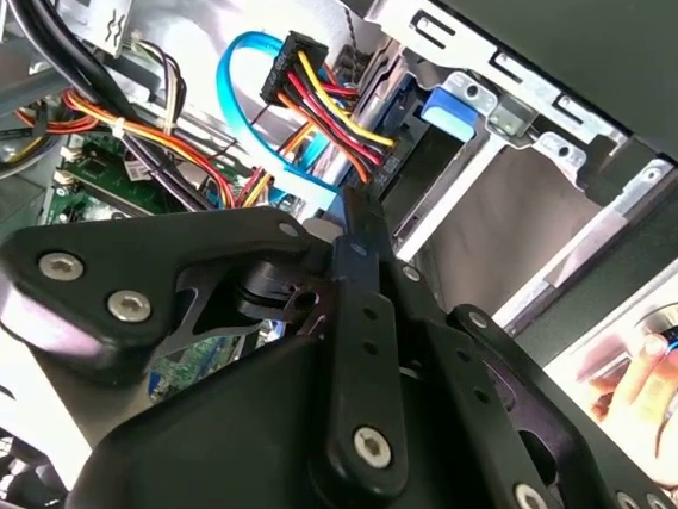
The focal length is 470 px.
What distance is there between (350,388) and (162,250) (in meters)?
0.044

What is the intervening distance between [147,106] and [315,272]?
0.241 m

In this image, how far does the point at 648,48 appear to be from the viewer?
118 millimetres

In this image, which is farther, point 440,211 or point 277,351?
point 440,211

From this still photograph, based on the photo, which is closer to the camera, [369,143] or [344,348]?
[344,348]

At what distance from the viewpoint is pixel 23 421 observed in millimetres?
77

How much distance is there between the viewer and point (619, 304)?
16.0cm

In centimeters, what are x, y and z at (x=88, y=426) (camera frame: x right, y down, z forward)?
(-3.6, 2.5, 6.6)

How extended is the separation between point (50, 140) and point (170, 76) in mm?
116

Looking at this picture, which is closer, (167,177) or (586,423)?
(586,423)

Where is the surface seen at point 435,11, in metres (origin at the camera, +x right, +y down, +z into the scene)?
(0.025, -0.062, 0.120)

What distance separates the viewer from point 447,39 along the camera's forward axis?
0.124m

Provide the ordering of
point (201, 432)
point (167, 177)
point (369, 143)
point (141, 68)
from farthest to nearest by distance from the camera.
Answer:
1. point (141, 68)
2. point (167, 177)
3. point (369, 143)
4. point (201, 432)

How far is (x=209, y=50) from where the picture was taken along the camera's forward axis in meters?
0.287

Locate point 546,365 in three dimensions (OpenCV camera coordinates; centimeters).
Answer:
(7.7, 4.1, 17.7)

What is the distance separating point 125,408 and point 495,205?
23.6cm

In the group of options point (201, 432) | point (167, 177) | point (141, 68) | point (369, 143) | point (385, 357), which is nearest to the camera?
point (201, 432)

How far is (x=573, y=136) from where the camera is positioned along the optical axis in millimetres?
145

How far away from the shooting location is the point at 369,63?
24.6 cm

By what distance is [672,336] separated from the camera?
0.356 meters

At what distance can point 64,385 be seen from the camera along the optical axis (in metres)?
0.069

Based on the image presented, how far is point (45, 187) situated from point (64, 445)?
337mm

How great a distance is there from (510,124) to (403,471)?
0.386 ft
